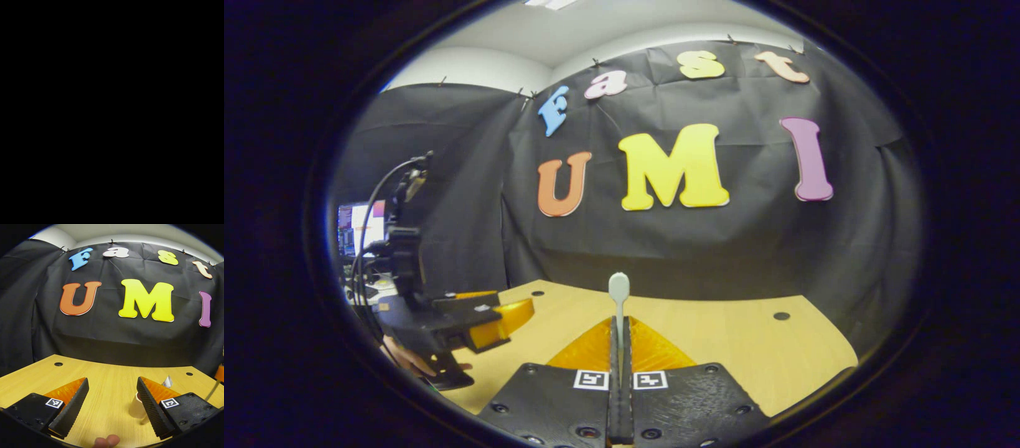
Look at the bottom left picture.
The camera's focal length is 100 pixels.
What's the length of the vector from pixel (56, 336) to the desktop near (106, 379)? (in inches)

About 23.3 in apart.

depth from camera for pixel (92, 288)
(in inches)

The depth is 29.1 in.

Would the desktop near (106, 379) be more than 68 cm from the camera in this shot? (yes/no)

no

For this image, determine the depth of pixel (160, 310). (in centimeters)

68.6 cm.

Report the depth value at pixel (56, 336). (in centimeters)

About 77.6 cm.

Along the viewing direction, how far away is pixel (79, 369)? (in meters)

It's roughly 0.597 m from the lens.

